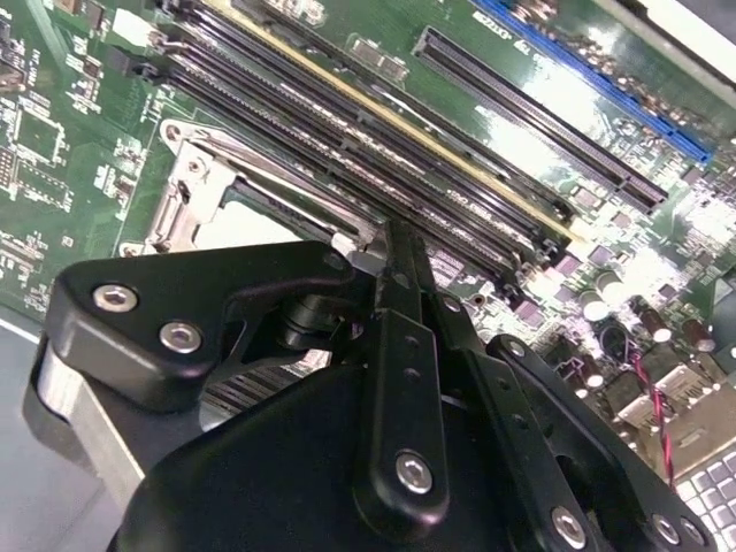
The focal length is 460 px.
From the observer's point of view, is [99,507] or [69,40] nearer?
[69,40]

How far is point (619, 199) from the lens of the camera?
15.1 cm

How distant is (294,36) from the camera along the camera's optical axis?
14.0 cm

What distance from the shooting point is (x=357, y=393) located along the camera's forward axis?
0.265 ft

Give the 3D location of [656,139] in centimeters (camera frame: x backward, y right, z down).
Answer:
(-14.2, 9.2, -4.2)

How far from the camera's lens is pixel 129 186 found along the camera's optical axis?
0.563ft

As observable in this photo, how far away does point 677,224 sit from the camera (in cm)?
15.3

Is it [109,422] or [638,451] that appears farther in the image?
[638,451]

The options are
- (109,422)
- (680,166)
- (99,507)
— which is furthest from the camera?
(99,507)

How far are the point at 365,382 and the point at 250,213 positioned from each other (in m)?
0.101

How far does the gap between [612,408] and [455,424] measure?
0.125 m

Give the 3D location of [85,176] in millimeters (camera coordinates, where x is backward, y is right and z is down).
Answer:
(-173, -107, -37)

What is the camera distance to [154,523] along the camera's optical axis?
0.162 ft

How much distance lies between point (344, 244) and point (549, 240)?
0.229ft

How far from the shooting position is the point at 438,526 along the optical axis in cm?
6.4

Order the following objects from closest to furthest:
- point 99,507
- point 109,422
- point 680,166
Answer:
point 109,422
point 680,166
point 99,507

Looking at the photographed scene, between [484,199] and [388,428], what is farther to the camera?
[484,199]

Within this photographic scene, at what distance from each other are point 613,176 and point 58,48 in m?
0.187

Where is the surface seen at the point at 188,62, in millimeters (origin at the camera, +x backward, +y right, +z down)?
(-146, -57, -68)

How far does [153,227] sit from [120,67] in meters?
0.059

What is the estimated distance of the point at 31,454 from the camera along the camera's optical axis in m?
0.172

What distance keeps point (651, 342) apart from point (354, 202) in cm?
12.7

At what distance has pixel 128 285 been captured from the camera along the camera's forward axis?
0.244ft
